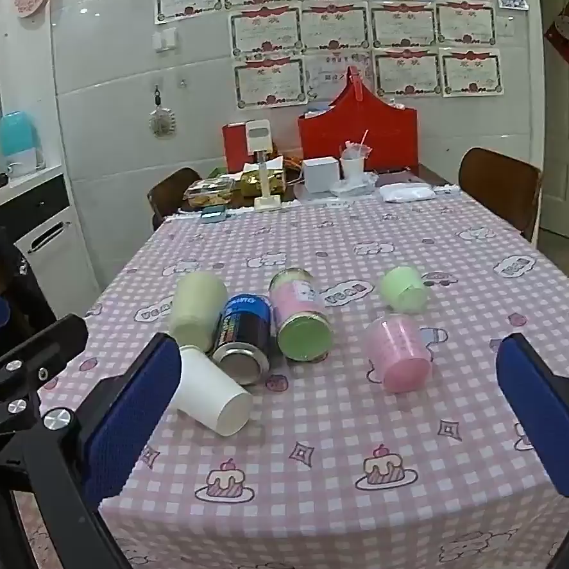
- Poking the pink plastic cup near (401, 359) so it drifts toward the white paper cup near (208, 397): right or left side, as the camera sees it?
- Right.
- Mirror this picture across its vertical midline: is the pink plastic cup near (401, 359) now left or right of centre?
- Left.
